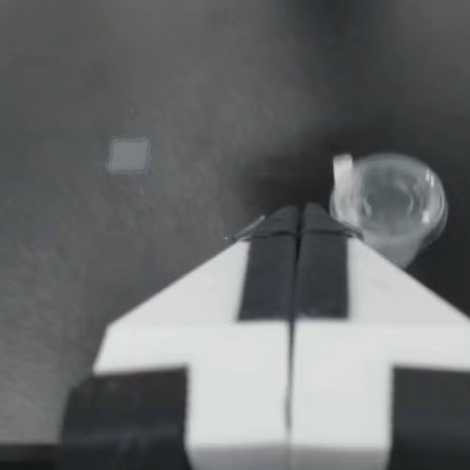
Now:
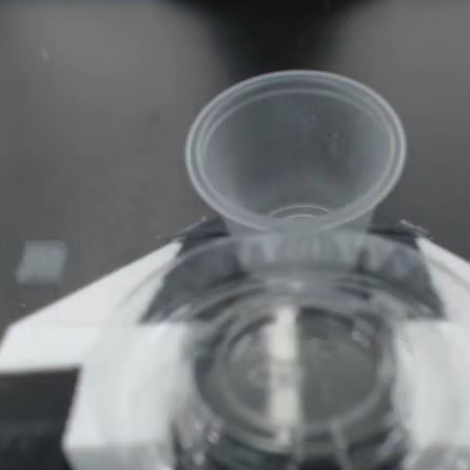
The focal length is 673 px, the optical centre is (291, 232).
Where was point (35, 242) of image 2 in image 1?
[119, 138]
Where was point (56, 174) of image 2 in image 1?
[128, 74]
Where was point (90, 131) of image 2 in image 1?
[153, 28]
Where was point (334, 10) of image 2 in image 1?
out of view
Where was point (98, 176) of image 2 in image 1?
[167, 75]
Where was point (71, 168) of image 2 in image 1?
[141, 67]
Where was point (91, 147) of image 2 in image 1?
[156, 44]
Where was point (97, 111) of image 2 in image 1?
[157, 6]
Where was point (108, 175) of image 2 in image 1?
[175, 73]
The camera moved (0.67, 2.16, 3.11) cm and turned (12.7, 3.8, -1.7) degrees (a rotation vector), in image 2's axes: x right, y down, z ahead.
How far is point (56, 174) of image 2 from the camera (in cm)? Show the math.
In image 1: (128, 74)
Lens distortion: small
With the camera's turn undone = (128, 74) rotated by (-12.7, -3.8, 1.7) degrees = (88, 219)
Shift in y = 219 − 174 = 45 px
Pixels from centre = 219 − 232 = -13 px
Depth = (focal length × move down − pixels from centre × move ahead) / shift = (673 × 2.16 − (-13) × 3.11) / 45 = (1453.68 − (-40.43)) / 45 = 1494.11 / 45 = 33.2 cm
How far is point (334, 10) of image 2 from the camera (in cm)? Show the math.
In image 1: out of view, so can't triangulate
Depth ≈ 48.0 cm
